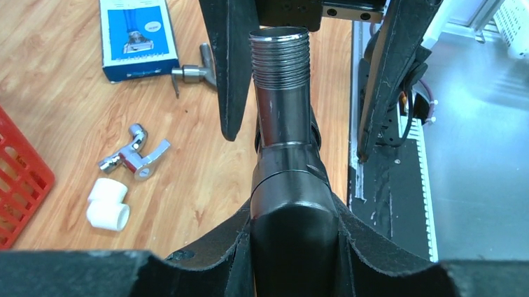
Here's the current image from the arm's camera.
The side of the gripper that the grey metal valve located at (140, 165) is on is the left.
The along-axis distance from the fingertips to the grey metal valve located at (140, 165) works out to 0.168 m.
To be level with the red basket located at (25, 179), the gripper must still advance 0.117 m.
